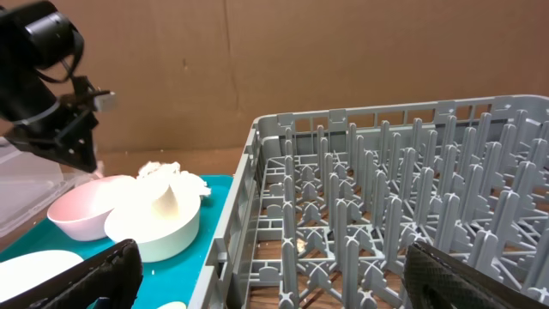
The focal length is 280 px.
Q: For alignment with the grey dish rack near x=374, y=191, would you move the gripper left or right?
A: Right
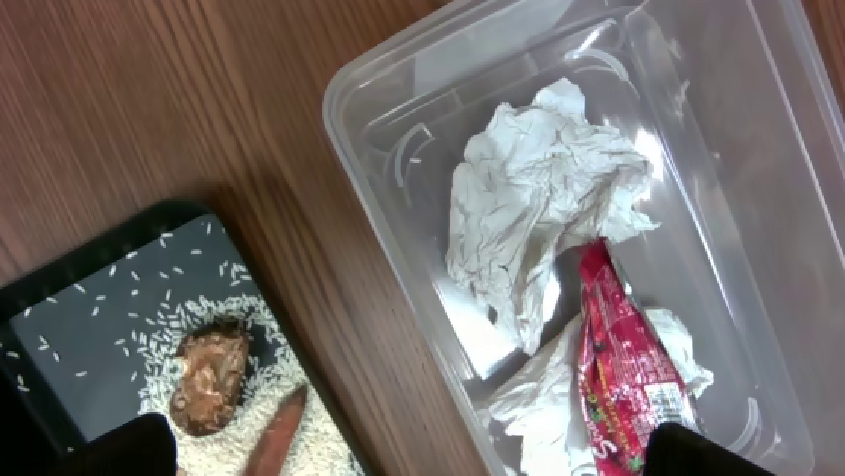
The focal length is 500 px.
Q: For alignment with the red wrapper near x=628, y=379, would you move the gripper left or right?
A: Right
